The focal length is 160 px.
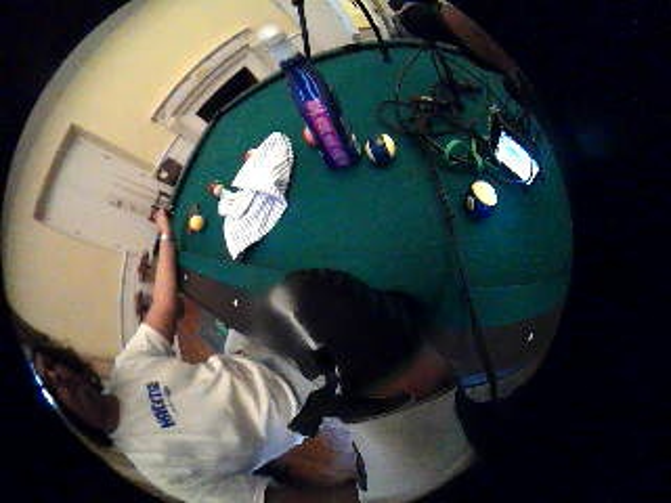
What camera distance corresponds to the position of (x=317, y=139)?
0.809 feet

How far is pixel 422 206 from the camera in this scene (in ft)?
0.737

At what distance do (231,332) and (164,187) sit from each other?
9.744 feet

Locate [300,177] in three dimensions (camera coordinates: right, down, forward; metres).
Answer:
(0.009, -0.155, 0.378)

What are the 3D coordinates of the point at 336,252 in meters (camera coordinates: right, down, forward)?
(0.070, 0.022, 0.283)

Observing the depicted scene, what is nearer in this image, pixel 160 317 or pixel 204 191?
pixel 160 317

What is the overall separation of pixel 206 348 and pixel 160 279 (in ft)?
5.086

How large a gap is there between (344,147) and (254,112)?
2.499 ft

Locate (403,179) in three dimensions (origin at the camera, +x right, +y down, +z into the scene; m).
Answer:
(0.195, -0.113, 0.252)

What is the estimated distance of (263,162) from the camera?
1.303ft

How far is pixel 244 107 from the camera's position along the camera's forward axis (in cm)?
84.6

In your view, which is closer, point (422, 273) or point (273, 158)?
point (422, 273)

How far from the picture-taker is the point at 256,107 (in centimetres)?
72.3

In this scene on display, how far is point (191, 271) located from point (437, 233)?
2.008 ft

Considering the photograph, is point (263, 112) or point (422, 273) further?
point (263, 112)

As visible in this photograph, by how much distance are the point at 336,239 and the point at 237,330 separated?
27.0cm

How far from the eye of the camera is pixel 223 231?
0.474 metres

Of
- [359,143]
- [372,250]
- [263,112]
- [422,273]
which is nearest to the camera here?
[422,273]

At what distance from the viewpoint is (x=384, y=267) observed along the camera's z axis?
0.234 meters

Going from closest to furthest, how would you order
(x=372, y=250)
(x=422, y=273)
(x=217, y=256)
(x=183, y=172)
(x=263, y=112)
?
(x=422, y=273)
(x=372, y=250)
(x=217, y=256)
(x=263, y=112)
(x=183, y=172)

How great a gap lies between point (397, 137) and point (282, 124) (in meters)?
0.409

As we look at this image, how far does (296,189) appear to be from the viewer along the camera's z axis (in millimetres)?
372

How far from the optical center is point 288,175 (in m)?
0.369
